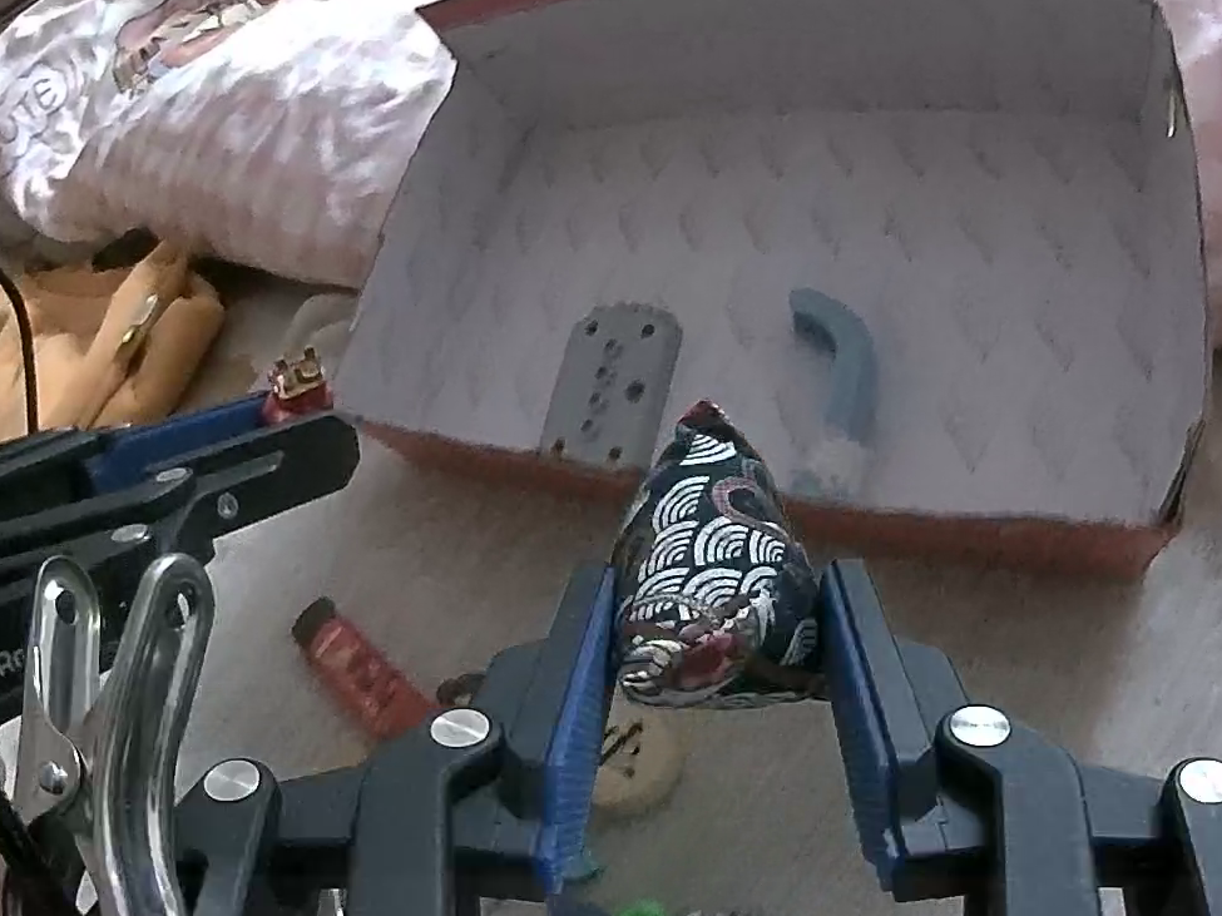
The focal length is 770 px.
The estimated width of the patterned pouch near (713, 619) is 3.0 cm.
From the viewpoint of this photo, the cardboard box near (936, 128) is 27.1 cm away.
